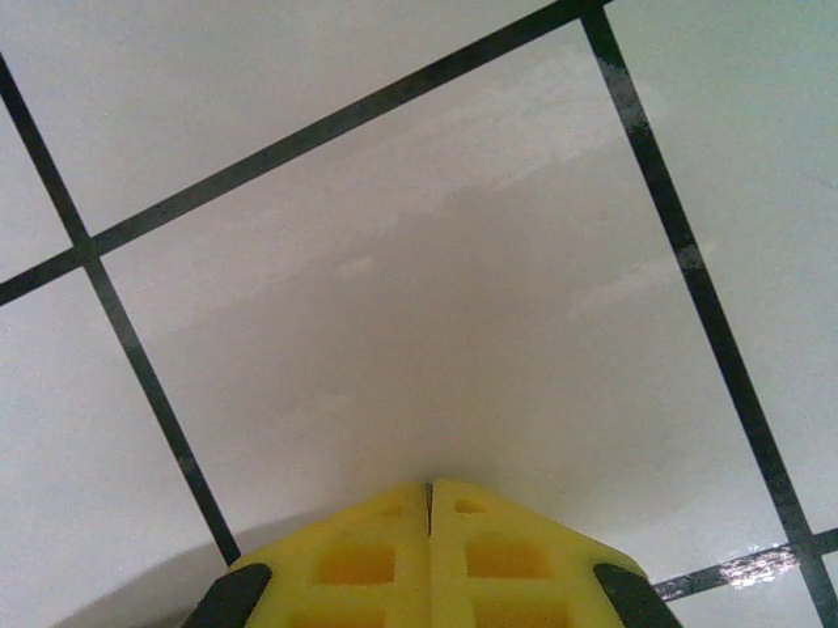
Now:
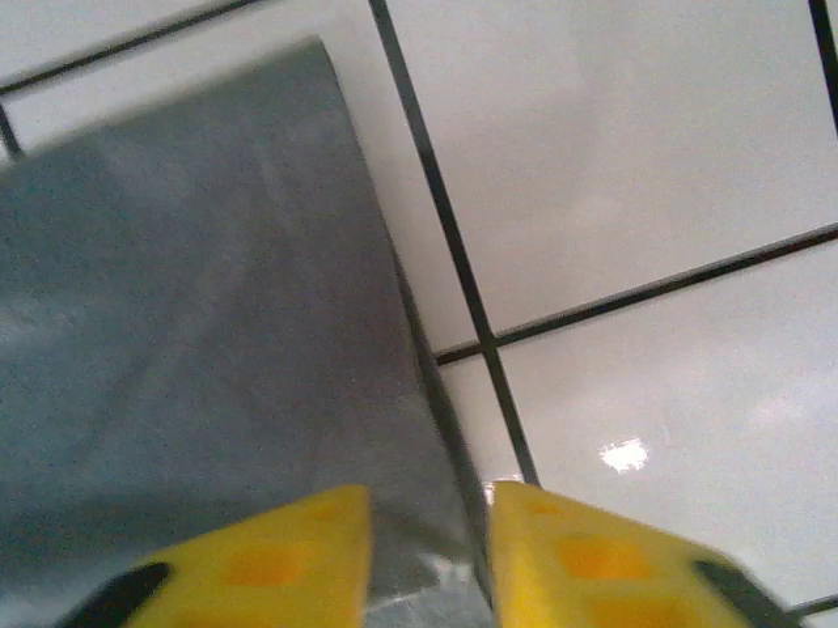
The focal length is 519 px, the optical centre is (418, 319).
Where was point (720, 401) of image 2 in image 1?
out of view
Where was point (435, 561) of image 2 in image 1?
out of view
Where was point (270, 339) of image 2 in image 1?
out of view
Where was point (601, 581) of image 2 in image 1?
on the gripper
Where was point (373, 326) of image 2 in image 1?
out of view
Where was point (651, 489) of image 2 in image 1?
out of view
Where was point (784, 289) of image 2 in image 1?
out of view
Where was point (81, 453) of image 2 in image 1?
out of view
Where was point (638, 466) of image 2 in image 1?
out of view
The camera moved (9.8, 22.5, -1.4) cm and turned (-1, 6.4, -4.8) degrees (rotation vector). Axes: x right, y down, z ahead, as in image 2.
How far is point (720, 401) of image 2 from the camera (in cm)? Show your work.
Same point in image 1: out of view, so can't triangulate
Depth ~ 13.5 cm
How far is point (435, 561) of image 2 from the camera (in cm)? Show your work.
Same point in image 1: out of view, so can't triangulate
Depth ~ 13.5 cm
